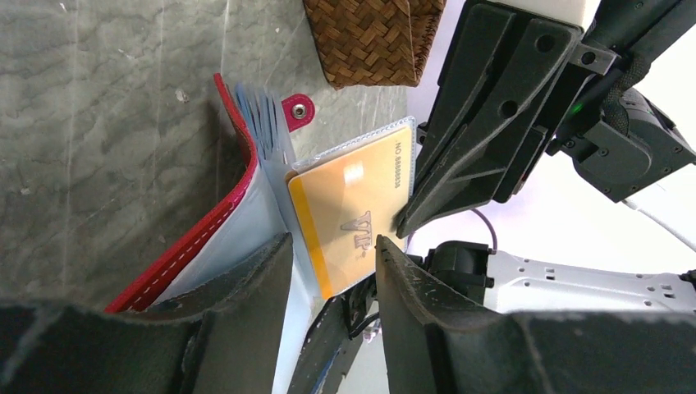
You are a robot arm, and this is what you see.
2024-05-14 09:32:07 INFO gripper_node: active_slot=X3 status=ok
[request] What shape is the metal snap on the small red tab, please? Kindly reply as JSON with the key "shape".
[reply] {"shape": "round"}
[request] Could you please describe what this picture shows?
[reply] A robot's wrist camera looks down past dark gripper fingers at an orange card held by another black gripper beside an open, red-edged holder with clear sleeves, with a brown woven container on a grey surface behind.
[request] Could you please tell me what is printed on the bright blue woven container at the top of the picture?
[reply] The woven container is actually brown rather than bright blue, and I can't see any printing on it.
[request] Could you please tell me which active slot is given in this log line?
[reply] The active slot is X3.
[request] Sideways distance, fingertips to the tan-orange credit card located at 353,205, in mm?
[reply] 9mm right.
